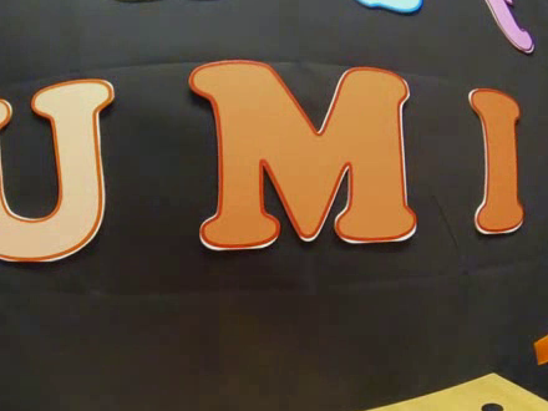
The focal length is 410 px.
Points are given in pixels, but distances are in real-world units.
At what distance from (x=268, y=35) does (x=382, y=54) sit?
206 mm

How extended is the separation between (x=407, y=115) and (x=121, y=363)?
68.5cm

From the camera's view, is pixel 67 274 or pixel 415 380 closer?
pixel 67 274

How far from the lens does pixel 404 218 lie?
2.110 feet

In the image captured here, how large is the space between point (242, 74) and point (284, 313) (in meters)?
0.429

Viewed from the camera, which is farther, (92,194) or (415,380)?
(415,380)

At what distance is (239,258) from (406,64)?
1.624ft

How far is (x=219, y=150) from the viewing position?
0.600 m

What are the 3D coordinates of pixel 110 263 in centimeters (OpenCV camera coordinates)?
(-25.5, 10.3, 58.0)

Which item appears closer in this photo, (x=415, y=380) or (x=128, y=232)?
(x=128, y=232)

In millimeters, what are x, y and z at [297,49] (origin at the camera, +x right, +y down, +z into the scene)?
(63, -290, 629)

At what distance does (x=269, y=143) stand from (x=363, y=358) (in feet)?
1.440

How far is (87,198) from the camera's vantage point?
570 millimetres

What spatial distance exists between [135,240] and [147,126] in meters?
0.206

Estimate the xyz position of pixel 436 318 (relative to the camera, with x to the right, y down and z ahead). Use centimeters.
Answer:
(31.8, 20.6, 66.9)

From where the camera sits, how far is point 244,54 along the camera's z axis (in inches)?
24.14

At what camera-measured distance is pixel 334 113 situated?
0.620m

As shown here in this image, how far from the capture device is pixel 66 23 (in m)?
0.565

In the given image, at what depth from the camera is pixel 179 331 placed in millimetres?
607

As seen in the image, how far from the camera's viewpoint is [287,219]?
620mm

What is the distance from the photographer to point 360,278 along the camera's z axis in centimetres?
63.9
